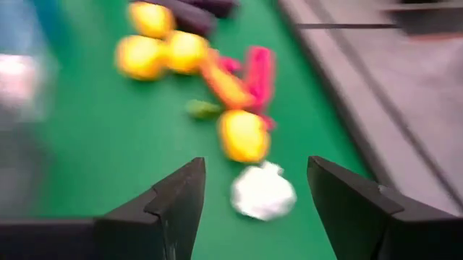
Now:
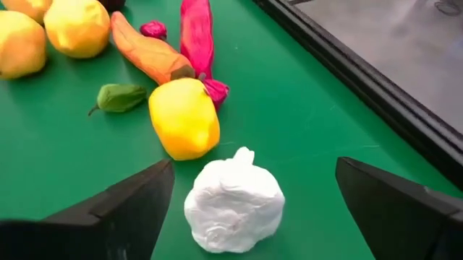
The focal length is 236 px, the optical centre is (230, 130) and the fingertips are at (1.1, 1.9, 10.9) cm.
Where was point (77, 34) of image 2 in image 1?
[183, 62]
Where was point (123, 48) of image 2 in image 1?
[209, 77]
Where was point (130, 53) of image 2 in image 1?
[213, 82]
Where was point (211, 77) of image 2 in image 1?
[265, 112]
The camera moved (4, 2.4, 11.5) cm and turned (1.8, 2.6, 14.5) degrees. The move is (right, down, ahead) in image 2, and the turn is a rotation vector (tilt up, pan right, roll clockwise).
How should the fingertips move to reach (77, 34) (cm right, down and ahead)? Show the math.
In image 1: (183, 62)
Lens distortion: small
With the camera's turn undone = (183, 62) rotated by (-1.8, -2.6, -14.5) degrees = (158, 84)
Disparity in x = 158 − 77 = 81 px
Pixels from centre = 158 − 230 = -72 px
Depth = (focal length × move right − pixels from centre × move ahead) ÷ disparity = (236 × 4 − (-72) × 11.5) ÷ 81 = (944 − (-828)) ÷ 81 = 1772 ÷ 81 = 21.9 cm
Right of the camera ≈ -14.4 cm
Down from the camera ≈ -9.0 cm
Offset = (right, down, depth) − fingertips = (-14.4, -9.0, 21.9) − (1.1, 1.9, 10.9) = (-15.5, -10.9, 11.0) cm
Would the fingertips close on that exact spot? no
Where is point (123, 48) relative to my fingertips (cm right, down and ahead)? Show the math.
In image 1: (209, 77)
Lens distortion: small
With the camera's turn undone = (209, 77) rotated by (-1.8, -2.6, -14.5) degrees = (187, 93)
Disparity in x = 187 − 123 = 64 px
Pixels from centre = 187 − 230 = -43 px
Depth = (focal length × move right − pixels from centre × move ahead) ÷ disparity = (236 × 4 − (-43) × 11.5) ÷ 64 = (944 − (-494.5)) ÷ 64 = 1438.5 ÷ 64 = 22.5 cm
Right of the camera = (x − centre x) × depth ÷ focal length = (123 − 230) × 22.5 ÷ 236 = -10.2 cm
Down from the camera = (y − centre y) × depth ÷ focal length = (48 − 130) × 22.5 ÷ 236 = -7.8 cm
Offset = (right, down, depth) − fingertips = (-10.2, -7.8, 22.5) − (1.1, 1.9, 10.9) = (-11.3, -9.7, 11.6) cm
Would the fingertips close on that exact spot? no
